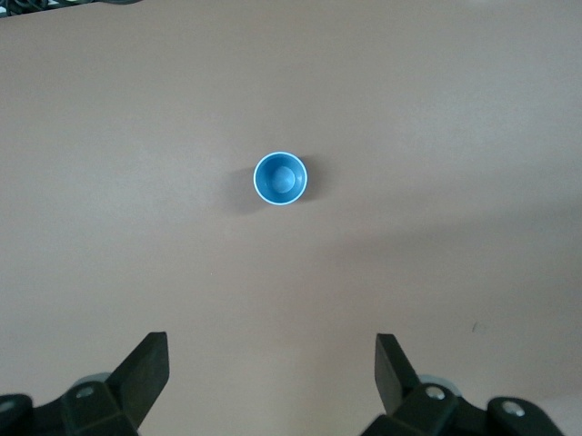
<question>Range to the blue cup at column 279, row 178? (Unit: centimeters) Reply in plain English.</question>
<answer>The blue cup at column 279, row 178 sits 59.0 centimeters from the camera.</answer>
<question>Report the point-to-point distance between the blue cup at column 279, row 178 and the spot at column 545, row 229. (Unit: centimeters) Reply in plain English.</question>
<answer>From the blue cup at column 279, row 178 to the spot at column 545, row 229 it is 49.3 centimeters.</answer>
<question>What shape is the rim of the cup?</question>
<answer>The rim is round.</answer>
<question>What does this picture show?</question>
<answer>A small blue cup sits on a plain pale surface, with two black gripper fingers at the bottom of the view and some dark cables in the top left corner.</answer>
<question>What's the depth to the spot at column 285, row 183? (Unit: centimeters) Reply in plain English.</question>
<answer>From where the picture was taken, the spot at column 285, row 183 is about 59.0 centimeters away.</answer>
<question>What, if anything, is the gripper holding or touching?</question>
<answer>The gripper isn't holding or touching anything.</answer>
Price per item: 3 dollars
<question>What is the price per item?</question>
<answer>3 dollars</answer>
